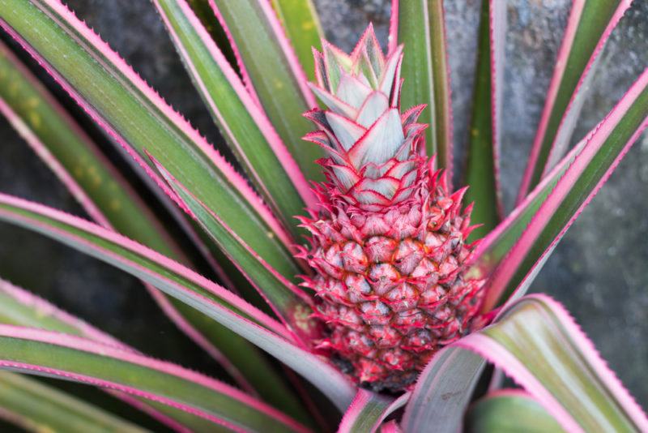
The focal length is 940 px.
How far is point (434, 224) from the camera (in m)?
0.52
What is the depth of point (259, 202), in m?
0.56
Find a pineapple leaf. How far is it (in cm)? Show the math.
Position in the image: (247, 260)
Edges: (153, 161), (313, 333)
Apparent span = √((313 - 153)² + (333 - 161)²) = 235 px
Real span ≈ 13.3 cm
Distance from the camera = focal length × real span / apparent span = 940 × 13.3 / 235 = 53.2 cm
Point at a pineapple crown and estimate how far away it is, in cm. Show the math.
Position in the image: (366, 125)
Edges: (364, 31), (384, 207)
Apparent span = √((384 - 364)² + (207 - 31)²) = 177 px
Real span ≈ 9.3 cm
Distance from the camera = focal length × real span / apparent span = 940 × 9.3 / 177 = 49.4 cm
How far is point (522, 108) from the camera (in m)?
0.69
